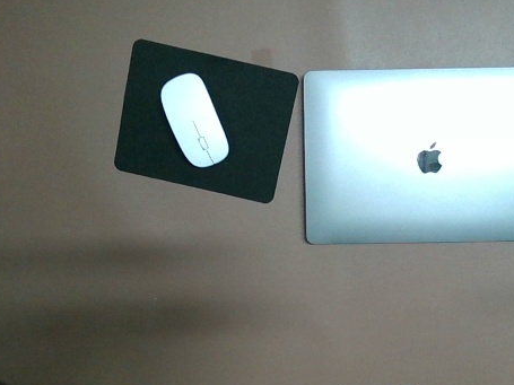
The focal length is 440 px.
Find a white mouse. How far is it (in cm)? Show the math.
Position in the image: (191, 113)
Endpoints: (175, 77), (212, 165)
Apparent size = √((212 − 175)² + (165 − 77)²) = 95 px
Real size ≈ 11.3 cm
Depth = focal length × real size ÷ apparent size = 440 × 11.3 ÷ 95 = 52.3 cm
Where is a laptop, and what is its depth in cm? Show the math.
Position in the image: (421, 155)
Endpoints: (429, 68), (432, 241)
Apparent size = √((432 − 429)² + (241 − 68)²) = 173 px
Real size ≈ 21.1 cm
Depth = focal length × real size ÷ apparent size = 440 × 21.1 ÷ 173 = 53.7 cm
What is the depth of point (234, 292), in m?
0.574
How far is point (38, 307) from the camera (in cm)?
58.3
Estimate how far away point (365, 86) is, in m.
0.526
